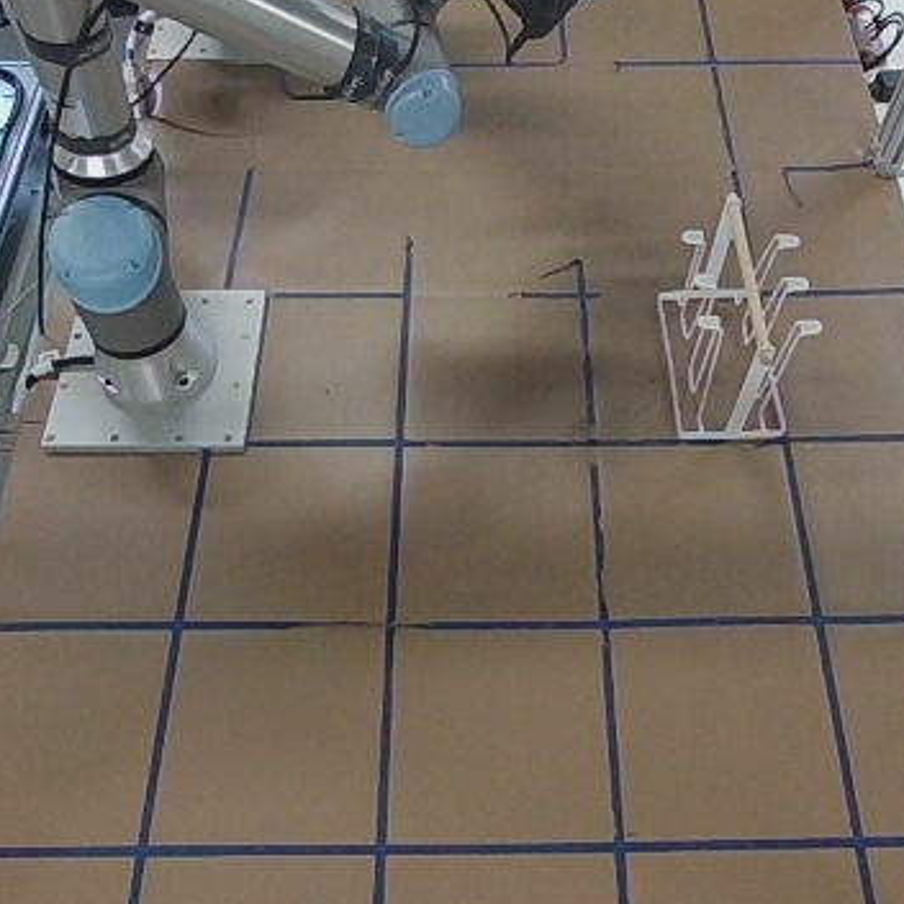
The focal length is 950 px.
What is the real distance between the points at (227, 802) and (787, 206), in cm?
108.9
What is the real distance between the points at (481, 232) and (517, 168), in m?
0.14
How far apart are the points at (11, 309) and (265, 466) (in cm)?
152.8
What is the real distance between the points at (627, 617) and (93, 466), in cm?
67.2
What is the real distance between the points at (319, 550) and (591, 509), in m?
0.33
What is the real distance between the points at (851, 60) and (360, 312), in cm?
92.7
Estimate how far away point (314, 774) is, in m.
0.98
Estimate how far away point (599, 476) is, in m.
1.15
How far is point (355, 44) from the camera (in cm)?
87.7
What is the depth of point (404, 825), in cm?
95.6
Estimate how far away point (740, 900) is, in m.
0.92
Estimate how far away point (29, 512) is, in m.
1.13
